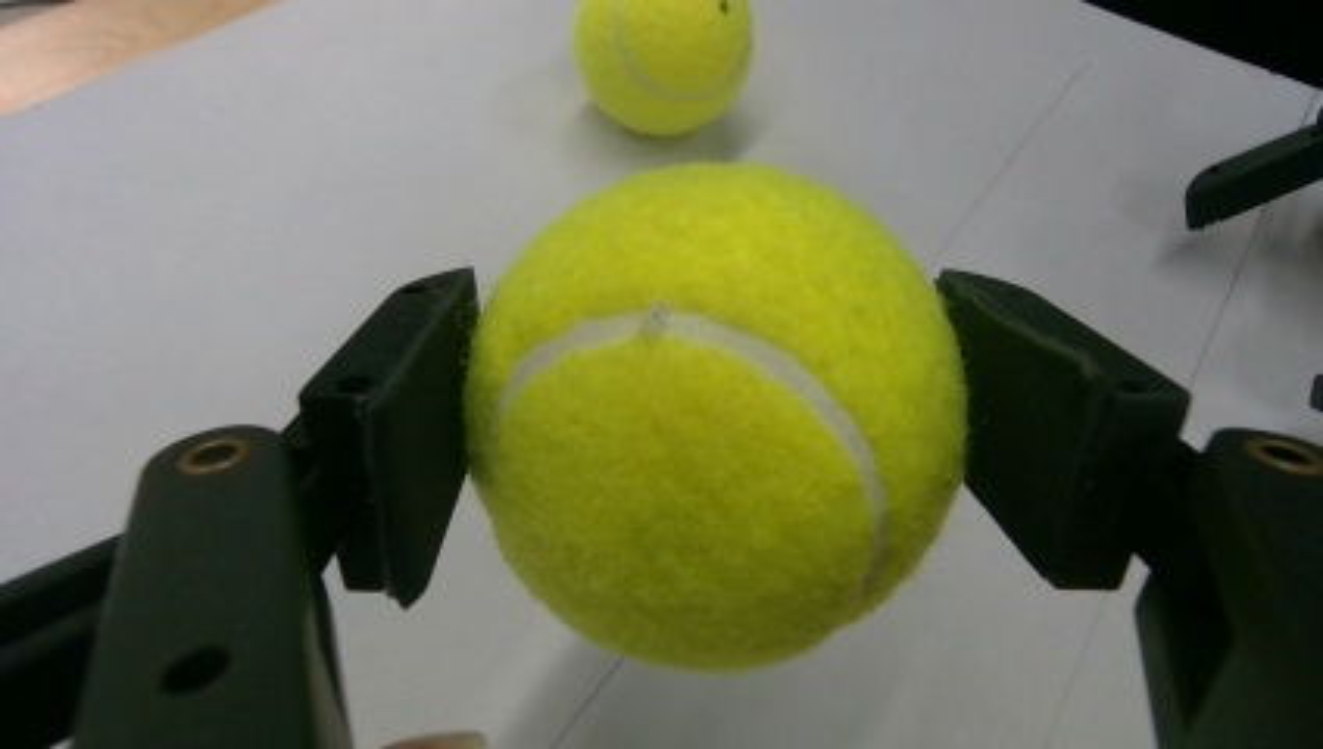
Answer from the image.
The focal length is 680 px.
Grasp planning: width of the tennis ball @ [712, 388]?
~66 millimeters

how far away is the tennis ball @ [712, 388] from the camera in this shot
~75 millimeters

